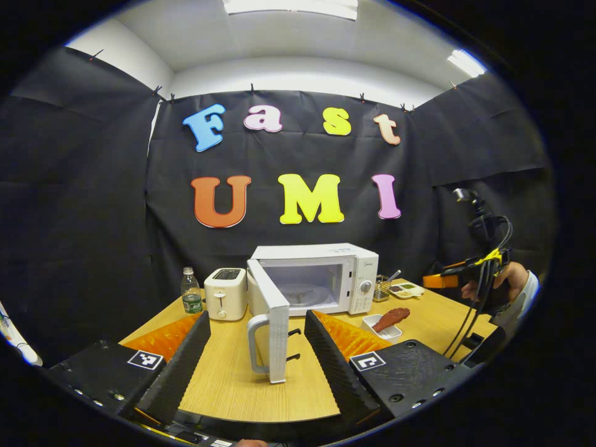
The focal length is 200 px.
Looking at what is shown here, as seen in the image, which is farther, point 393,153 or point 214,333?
point 393,153

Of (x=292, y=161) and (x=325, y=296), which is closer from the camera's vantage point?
(x=325, y=296)

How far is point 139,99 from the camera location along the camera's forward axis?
1.958 feet

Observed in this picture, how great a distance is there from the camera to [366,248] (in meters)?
1.017

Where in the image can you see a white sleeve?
(526,290)

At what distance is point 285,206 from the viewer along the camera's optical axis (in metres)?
0.989

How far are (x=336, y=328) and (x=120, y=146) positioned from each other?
3.437 ft

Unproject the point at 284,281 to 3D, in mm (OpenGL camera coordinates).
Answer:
(-44, -230, -665)

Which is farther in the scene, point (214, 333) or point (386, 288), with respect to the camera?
point (386, 288)

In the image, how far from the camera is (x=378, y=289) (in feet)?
2.281

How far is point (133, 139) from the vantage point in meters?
0.623

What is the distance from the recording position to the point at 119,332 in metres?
0.471

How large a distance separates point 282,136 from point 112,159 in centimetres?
87.8

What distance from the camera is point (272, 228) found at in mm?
968

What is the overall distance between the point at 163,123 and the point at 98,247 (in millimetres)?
843

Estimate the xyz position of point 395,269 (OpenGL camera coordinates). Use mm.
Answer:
(578, -296, -1033)

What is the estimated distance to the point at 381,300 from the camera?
0.680 m

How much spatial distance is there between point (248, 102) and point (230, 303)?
3.927 ft
